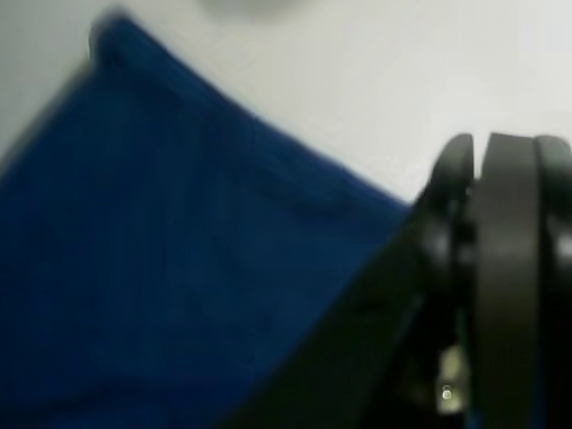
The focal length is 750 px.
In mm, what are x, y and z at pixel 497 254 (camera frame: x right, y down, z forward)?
(25, 5, 88)

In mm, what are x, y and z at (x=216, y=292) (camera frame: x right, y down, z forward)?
(-27, 34, 344)

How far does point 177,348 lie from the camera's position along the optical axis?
0.343m

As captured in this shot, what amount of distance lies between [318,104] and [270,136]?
2.5cm

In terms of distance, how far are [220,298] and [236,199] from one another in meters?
0.044

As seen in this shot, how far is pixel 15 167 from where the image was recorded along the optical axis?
1.341ft

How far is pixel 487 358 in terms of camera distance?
8.9 centimetres

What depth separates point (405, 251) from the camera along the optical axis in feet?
0.298

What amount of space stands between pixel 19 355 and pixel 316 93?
172mm

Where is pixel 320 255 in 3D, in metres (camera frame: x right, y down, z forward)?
(0.016, 0.017, 0.328)

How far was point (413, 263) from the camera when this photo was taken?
8.8 cm

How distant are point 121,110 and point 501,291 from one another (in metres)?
0.327

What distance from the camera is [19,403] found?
36.5cm

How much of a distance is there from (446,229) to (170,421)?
26.2 centimetres

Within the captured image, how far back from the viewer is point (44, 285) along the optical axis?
0.381m

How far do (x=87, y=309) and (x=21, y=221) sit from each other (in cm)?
5.8

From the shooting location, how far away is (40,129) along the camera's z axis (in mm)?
411

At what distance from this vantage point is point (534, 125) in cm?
30.5
